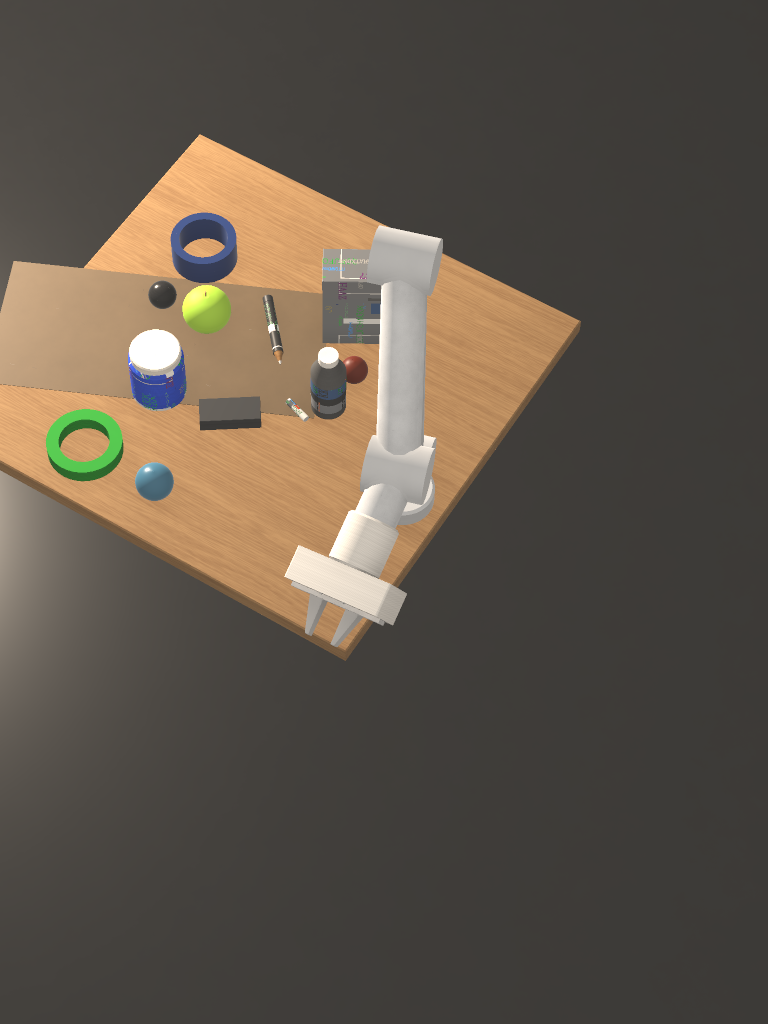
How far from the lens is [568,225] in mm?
4508

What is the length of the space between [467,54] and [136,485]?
1717 millimetres

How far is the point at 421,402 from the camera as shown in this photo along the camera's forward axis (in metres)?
2.885

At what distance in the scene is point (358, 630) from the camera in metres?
3.298

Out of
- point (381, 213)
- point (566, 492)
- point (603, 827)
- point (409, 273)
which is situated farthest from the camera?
point (381, 213)

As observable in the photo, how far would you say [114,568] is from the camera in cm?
407.8

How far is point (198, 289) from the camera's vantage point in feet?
11.592

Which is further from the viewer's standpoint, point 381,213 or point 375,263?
point 381,213

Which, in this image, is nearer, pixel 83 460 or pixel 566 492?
pixel 83 460

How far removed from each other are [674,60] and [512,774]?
1662 mm

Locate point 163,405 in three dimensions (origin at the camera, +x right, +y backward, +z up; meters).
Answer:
(-0.331, -3.473, 0.160)

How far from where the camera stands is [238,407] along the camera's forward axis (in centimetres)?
346.8

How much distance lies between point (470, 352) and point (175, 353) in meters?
0.465

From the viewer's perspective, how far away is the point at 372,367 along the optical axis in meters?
3.543

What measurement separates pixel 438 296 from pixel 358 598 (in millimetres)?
892

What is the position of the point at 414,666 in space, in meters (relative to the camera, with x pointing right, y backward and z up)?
(0.053, -3.985, -0.267)

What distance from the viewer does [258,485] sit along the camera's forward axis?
342.5 cm

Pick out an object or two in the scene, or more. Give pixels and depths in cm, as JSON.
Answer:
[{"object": "bottle", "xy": [328, 385], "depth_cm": 341.3}, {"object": "ball", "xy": [162, 294], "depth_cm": 355.8}]
